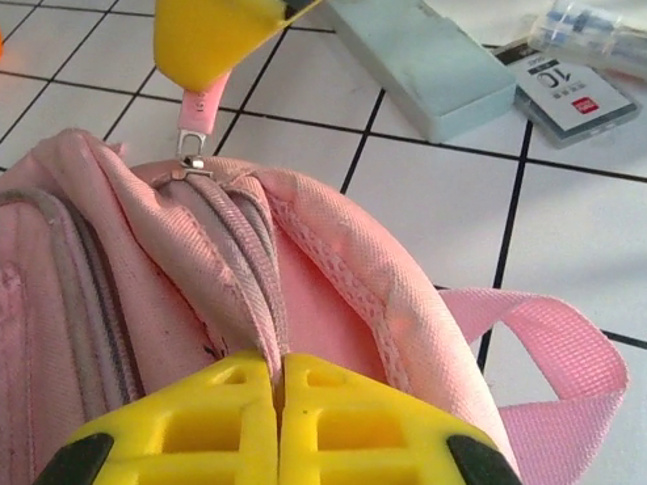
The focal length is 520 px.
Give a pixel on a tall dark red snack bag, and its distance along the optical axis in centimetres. not in frame
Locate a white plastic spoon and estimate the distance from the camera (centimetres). white plastic spoon not found
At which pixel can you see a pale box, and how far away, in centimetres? (417, 45), 36.4 centimeters
